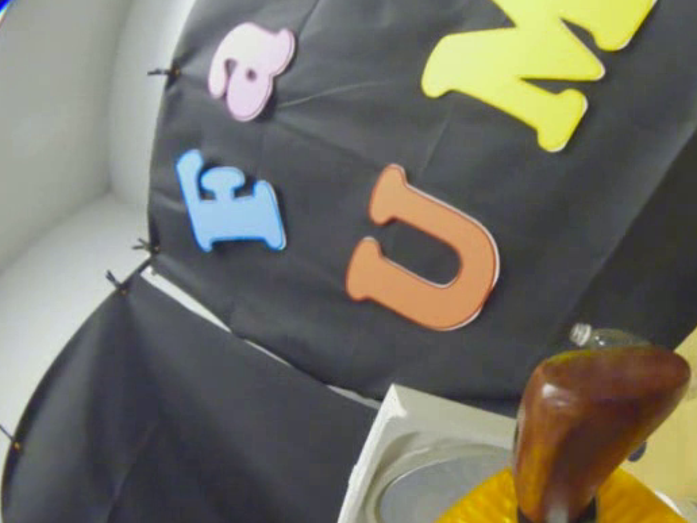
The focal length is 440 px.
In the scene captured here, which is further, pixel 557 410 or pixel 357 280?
pixel 357 280

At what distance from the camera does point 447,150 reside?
749 mm

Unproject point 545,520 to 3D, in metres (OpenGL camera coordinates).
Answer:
(0.041, -0.074, -0.082)

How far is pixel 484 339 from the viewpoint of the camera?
0.811 m

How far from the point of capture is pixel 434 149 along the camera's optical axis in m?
0.762

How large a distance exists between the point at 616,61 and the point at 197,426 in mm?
1357

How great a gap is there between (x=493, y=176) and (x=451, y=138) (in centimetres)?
11.1

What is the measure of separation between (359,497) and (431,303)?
0.573m

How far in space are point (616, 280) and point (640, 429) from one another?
0.705 metres

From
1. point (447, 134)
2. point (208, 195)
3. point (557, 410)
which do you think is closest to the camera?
point (557, 410)

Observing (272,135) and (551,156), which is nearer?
(551,156)

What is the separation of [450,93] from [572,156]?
0.254m

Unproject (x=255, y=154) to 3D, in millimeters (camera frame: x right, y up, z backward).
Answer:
(-234, 268, -968)

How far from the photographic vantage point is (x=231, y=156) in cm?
100.9

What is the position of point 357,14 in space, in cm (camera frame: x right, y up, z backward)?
(-4.8, 54.7, -74.7)

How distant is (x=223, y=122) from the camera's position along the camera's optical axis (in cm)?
99.8

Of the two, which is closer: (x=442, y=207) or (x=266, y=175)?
(x=442, y=207)

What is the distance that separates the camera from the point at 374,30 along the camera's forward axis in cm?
74.2

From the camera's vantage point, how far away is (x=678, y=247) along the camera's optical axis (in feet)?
1.811

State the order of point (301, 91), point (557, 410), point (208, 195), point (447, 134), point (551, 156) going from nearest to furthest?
point (557, 410)
point (551, 156)
point (447, 134)
point (301, 91)
point (208, 195)

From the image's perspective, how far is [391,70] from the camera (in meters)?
0.757

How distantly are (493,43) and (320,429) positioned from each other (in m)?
0.965

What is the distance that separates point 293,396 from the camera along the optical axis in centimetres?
98.2
